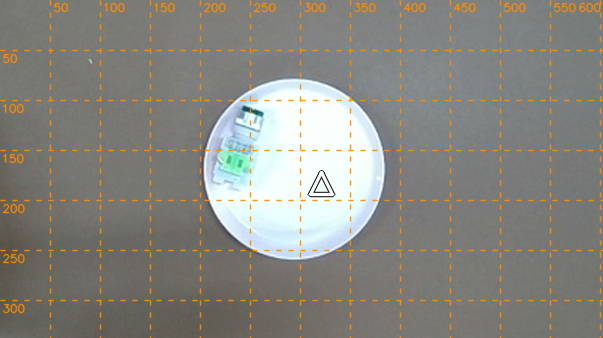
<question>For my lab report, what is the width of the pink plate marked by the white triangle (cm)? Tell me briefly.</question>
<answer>18.6 centimetres wide.</answer>
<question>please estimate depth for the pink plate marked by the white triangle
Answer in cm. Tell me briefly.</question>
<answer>61.3 centimetres or so.</answer>
